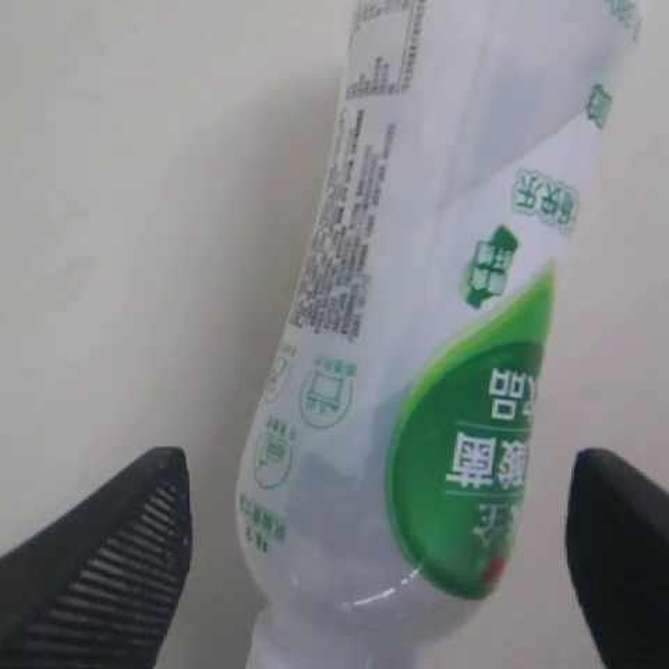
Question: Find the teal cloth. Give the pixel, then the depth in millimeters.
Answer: I can't find the teal cloth in this picture.

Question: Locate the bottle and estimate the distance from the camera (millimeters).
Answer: (421, 350), 129 mm

